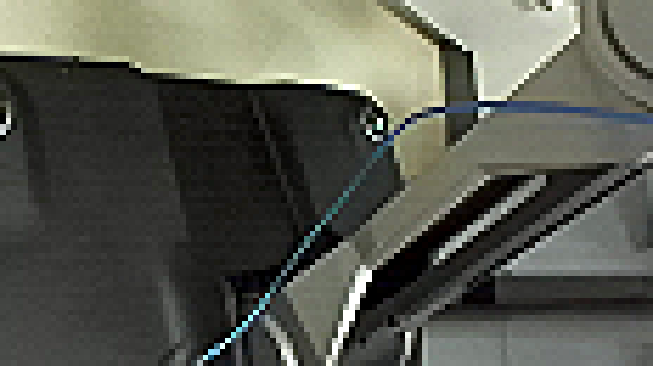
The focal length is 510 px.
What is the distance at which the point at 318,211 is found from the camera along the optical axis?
0.63 meters

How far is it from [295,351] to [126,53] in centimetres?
60.9

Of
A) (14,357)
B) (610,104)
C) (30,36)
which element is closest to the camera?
(610,104)

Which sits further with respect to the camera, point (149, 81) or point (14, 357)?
point (149, 81)

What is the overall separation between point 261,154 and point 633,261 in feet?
2.04

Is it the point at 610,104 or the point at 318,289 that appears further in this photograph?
the point at 318,289

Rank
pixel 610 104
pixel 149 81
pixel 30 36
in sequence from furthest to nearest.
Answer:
pixel 30 36 > pixel 149 81 > pixel 610 104

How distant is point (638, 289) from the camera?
3.093 feet

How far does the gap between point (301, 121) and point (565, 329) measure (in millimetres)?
578

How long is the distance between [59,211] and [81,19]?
0.49 metres

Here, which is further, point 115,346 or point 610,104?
point 115,346

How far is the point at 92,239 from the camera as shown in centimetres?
41.2

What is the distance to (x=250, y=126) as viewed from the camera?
65.2 cm

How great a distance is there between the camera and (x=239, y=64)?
1013mm

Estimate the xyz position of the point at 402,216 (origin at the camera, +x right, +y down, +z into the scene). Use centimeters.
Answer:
(5.5, 2.5, 38.5)

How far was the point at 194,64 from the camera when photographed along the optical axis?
92.2cm

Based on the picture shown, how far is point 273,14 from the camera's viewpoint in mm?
1121

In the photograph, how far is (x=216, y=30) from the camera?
97.8cm

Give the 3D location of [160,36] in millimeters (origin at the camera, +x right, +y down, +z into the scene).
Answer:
(-295, -260, 874)

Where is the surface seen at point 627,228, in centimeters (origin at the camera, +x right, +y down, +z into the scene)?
(46.6, 6.9, 85.0)

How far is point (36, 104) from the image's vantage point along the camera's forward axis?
0.41 meters

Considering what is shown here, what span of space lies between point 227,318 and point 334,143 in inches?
12.88

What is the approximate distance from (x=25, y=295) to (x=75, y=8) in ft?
1.83
